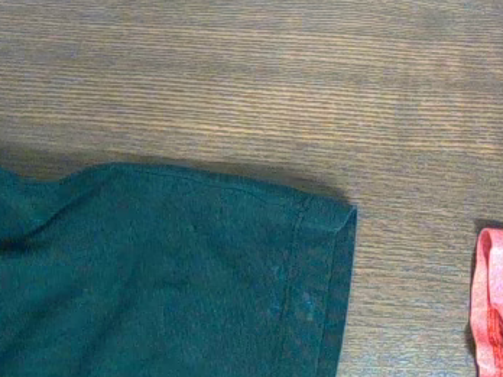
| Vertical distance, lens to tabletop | 10.2 inches |
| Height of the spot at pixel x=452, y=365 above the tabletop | 0.0 inches |
